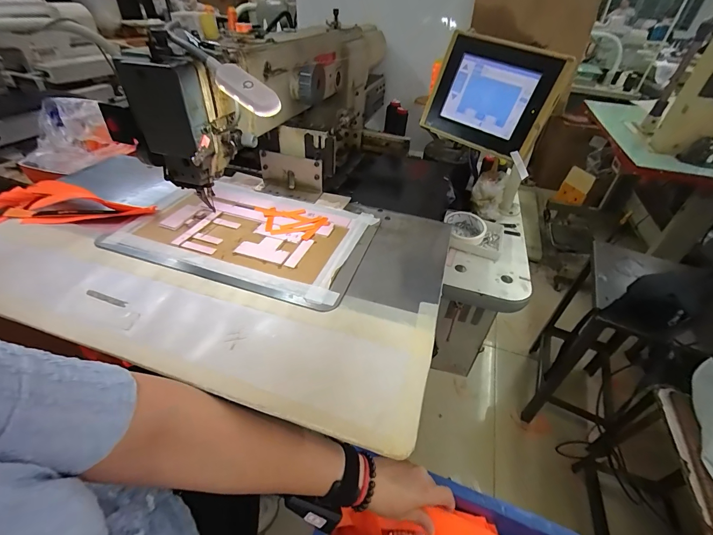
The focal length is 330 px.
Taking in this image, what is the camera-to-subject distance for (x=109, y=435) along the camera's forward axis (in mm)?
247

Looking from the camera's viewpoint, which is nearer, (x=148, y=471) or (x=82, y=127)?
(x=148, y=471)

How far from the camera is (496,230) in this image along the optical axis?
0.775 m

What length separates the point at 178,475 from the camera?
0.299 m

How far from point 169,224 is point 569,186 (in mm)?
2464

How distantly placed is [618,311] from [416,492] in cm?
70.8

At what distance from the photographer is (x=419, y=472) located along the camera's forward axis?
398 mm

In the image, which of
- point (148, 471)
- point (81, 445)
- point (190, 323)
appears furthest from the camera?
point (190, 323)

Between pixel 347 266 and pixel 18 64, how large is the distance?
1310mm

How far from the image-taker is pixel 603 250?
1.019 metres

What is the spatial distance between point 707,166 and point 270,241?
1708mm

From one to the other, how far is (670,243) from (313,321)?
1688 mm

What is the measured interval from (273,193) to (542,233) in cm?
190.0

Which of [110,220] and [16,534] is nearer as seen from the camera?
[16,534]

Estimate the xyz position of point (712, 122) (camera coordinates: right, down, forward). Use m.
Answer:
(1.312, -0.535, 1.216)

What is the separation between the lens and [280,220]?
0.552 m

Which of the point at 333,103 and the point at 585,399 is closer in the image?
the point at 333,103

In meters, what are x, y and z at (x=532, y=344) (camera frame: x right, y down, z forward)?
(0.714, 0.314, 1.341)

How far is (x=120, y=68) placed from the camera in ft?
1.242

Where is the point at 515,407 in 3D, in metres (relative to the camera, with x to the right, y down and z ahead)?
(0.596, 0.524, 1.237)

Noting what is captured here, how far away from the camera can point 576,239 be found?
183.5 cm

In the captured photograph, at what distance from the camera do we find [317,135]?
580mm

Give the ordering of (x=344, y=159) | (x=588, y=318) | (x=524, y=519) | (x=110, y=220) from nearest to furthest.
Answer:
1. (x=524, y=519)
2. (x=110, y=220)
3. (x=344, y=159)
4. (x=588, y=318)
